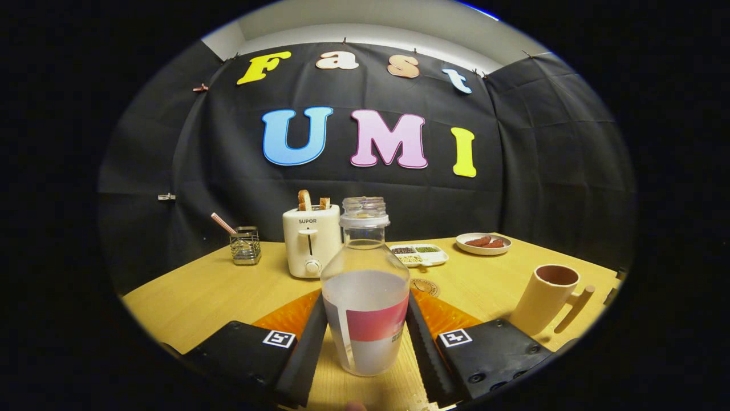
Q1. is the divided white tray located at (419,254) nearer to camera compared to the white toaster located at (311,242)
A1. Nope.

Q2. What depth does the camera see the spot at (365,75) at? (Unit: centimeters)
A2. About 69.8 cm.

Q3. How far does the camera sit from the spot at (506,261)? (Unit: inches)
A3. About 16.9 in.

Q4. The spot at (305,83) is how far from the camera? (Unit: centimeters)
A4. About 63.4 cm.

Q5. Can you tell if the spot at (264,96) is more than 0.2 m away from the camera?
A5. Yep.

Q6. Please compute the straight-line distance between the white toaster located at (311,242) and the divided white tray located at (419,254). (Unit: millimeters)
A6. About 308 mm.

